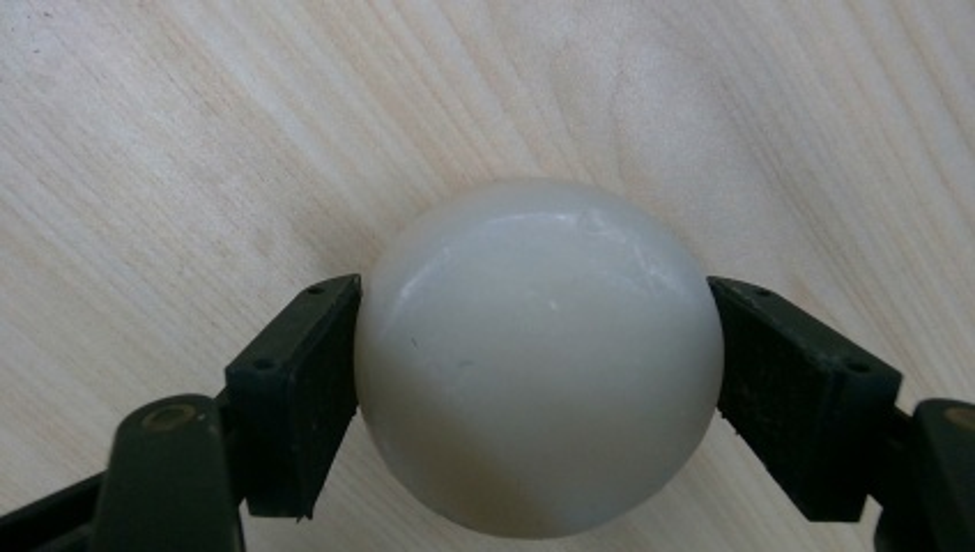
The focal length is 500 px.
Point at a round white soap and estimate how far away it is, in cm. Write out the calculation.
Pixel: (539, 350)
Edge pixels: (357, 358), (720, 358)
Apparent size = 720 - 357 = 363 px
Real size ~ 5.9 cm
Distance = focal length * real size / apparent size = 500 * 5.9 / 363 = 8.1 cm
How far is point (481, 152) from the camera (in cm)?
10.9
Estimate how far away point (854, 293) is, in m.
0.124
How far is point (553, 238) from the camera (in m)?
0.074
